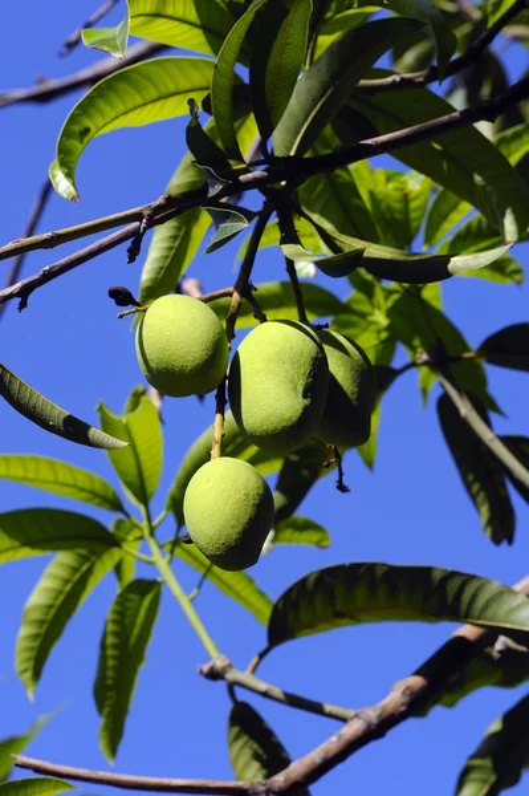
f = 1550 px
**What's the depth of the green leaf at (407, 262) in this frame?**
approx. 1.095 m

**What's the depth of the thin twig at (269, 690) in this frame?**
approx. 1.269 m

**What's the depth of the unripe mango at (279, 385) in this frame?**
approx. 1.039 m

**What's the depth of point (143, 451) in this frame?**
approx. 1.640 m

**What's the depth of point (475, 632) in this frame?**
approx. 1.271 m

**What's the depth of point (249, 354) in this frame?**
approx. 1.073 m

